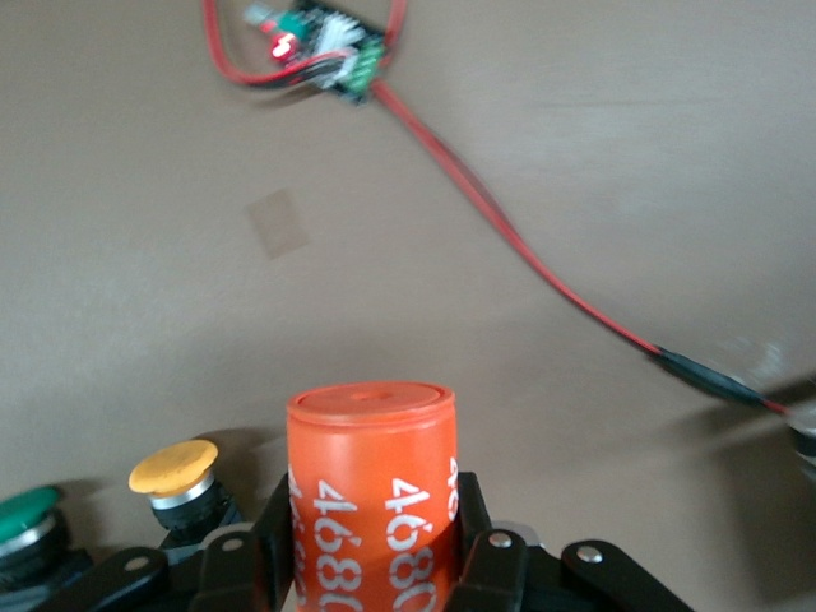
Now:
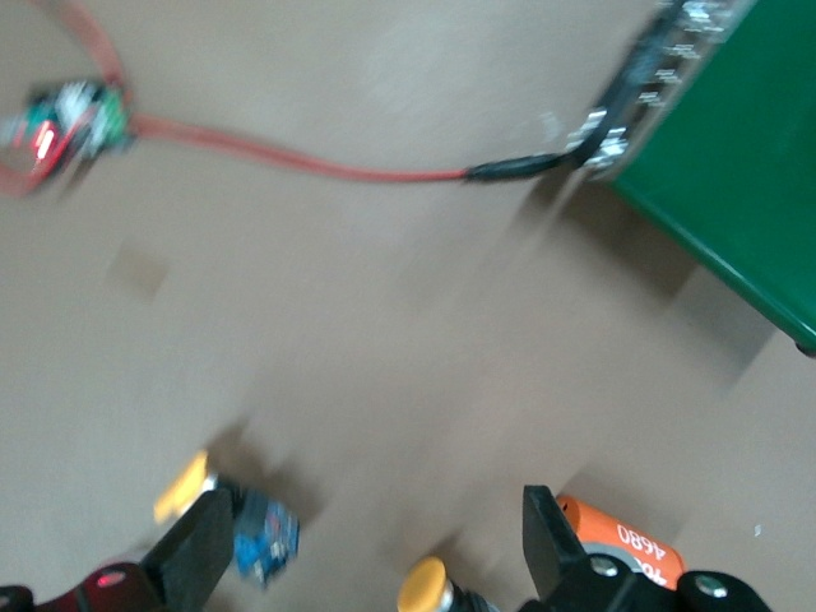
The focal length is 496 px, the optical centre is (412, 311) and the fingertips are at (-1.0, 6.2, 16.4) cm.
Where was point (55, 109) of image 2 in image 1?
[317, 25]
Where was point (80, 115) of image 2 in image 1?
[336, 48]
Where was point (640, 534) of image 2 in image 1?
out of view
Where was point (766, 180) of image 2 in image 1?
out of view
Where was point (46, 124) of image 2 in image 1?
[290, 36]
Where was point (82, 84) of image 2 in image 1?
[352, 23]
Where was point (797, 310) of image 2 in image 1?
out of view
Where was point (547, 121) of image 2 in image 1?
[770, 354]
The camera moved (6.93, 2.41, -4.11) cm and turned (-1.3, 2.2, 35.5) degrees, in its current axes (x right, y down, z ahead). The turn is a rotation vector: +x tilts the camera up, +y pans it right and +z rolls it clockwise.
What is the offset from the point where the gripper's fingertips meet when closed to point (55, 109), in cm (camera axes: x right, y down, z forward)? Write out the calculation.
In image 1: (317, 25)
Lens distortion: small
Without the rotation = (317, 25) rotated by (1.3, -2.2, -35.5) degrees = (141, 124)
Disparity in x = 141 - 55 = 86 px
Pixels from centre = 141 - 412 = -271 px
Depth = (focal length * move right - pixels from centre * move ahead) / disparity = (496 * 6.93 - (-271) * (-4.11)) / 86 = (3437.28 - 1113.81) / 86 = 2323.47 / 86 = 27.0 cm
Right of the camera: about -19.6 cm
Down from the camera: about -11.2 cm
Offset = (right, down, depth) - fingertips = (-19.6, -11.2, 27.0) - (-1.0, 6.2, 16.4) = (-18.6, -17.4, 10.6) cm
If I closed now, would that point be between the fingertips? no
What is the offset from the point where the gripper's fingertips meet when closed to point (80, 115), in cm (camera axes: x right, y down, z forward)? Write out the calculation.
In image 1: (336, 48)
Lens distortion: small
Without the rotation = (336, 48) rotated by (1.3, -2.2, -35.5) degrees = (171, 132)
Disparity in x = 171 - 80 = 91 px
Pixels from centre = 171 - 412 = -241 px
Depth = (focal length * move right - pixels from centre * move ahead) / disparity = (496 * 6.93 - (-241) * (-4.11)) / 91 = (3437.28 - 990.51) / 91 = 2446.77 / 91 = 26.9 cm
Right of the camera: about -18.2 cm
Down from the camera: about -10.8 cm
Offset = (right, down, depth) - fingertips = (-18.2, -10.8, 26.9) - (-1.0, 6.2, 16.4) = (-17.2, -17.0, 10.5) cm
If I closed now, would that point be between the fingertips? no
